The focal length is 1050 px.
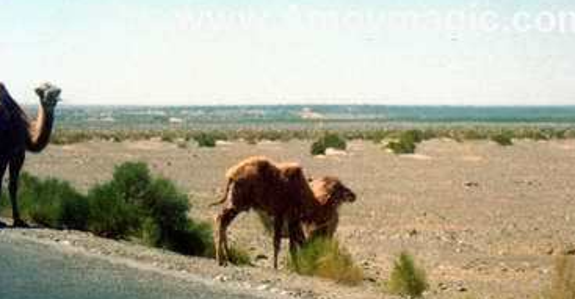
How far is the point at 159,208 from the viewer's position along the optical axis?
20.6 m

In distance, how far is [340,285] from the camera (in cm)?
1478

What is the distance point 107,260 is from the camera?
15.9 metres

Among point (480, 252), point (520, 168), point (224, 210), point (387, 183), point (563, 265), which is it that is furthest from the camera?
point (520, 168)

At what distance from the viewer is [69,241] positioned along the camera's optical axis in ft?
60.1

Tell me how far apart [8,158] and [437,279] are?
845 cm

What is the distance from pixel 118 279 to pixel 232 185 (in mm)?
3002

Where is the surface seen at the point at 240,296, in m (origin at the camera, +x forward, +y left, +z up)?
(12.92, 0.57, -1.79)

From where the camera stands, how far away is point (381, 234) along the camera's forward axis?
25557 millimetres

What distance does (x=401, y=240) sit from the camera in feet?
79.8

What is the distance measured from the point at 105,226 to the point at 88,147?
58273 mm

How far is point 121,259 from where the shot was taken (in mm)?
16360

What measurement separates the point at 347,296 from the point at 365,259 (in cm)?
767

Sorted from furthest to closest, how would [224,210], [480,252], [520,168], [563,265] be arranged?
[520,168], [480,252], [224,210], [563,265]

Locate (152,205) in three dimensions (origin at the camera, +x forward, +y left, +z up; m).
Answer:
(20.74, 2.62, -1.10)

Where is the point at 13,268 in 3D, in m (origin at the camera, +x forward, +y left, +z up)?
(14.56, 3.70, -1.61)

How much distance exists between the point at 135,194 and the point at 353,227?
7346mm

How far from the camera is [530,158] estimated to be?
6159 centimetres

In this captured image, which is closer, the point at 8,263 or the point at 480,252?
the point at 8,263

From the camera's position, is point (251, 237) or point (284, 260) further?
point (251, 237)

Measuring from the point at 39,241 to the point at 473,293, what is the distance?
727cm

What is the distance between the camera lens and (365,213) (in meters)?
30.5
